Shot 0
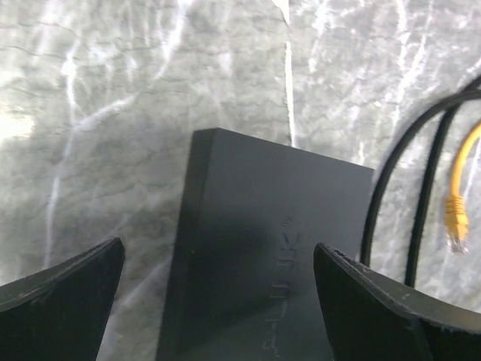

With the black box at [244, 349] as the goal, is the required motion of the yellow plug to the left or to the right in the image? left
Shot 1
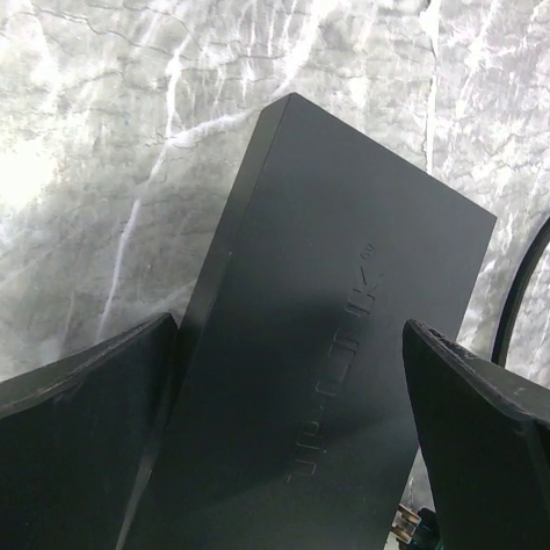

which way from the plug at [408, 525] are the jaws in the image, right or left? left
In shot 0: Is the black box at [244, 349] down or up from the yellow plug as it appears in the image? down
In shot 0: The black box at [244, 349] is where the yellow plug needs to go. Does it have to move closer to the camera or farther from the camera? closer
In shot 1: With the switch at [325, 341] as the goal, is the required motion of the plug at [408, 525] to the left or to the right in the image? left
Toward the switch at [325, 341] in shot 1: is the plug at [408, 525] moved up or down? up
